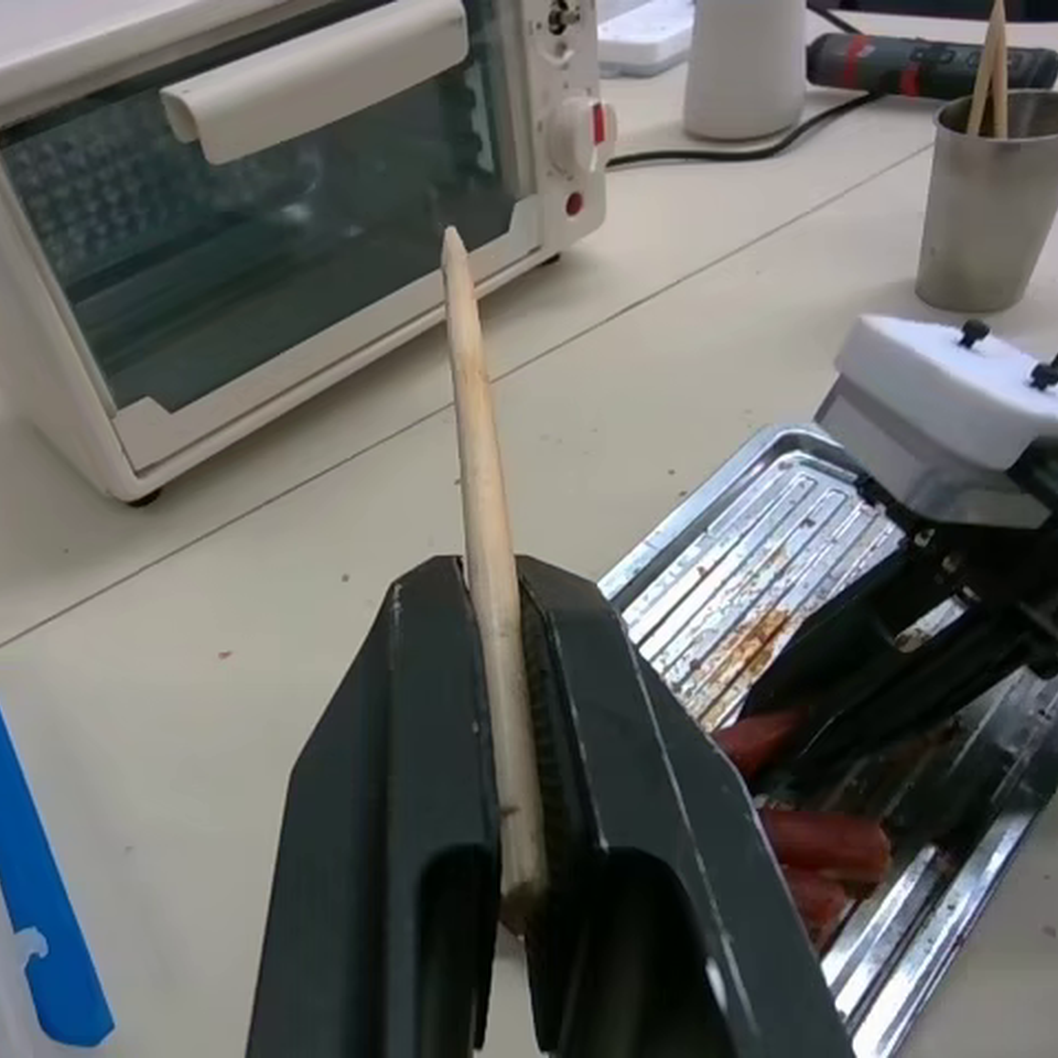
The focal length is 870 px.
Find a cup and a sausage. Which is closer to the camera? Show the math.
Cup: at (997, 188), depth ≈ 36.7 cm
Sausage: at (840, 847), depth ≈ 21.4 cm
Depths: 21.4 < 36.7
Closer: sausage
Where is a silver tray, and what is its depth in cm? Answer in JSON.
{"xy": [713, 594], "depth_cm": 30.6}
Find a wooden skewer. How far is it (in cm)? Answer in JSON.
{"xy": [492, 574], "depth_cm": 8.6}
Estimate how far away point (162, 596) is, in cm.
37.7
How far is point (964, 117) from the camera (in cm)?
38.9
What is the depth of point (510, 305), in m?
0.50
